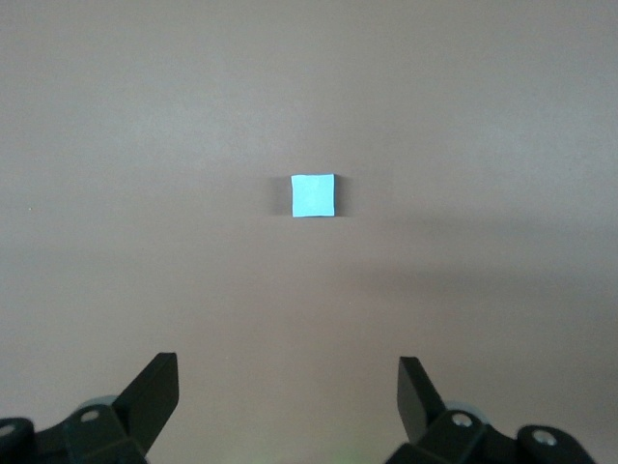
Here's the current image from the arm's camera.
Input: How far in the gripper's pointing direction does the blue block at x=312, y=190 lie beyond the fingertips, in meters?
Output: approx. 0.381 m
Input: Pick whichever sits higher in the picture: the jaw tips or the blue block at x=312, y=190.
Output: the blue block at x=312, y=190
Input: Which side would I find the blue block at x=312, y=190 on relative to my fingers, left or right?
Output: right
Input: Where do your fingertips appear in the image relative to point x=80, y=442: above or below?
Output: above
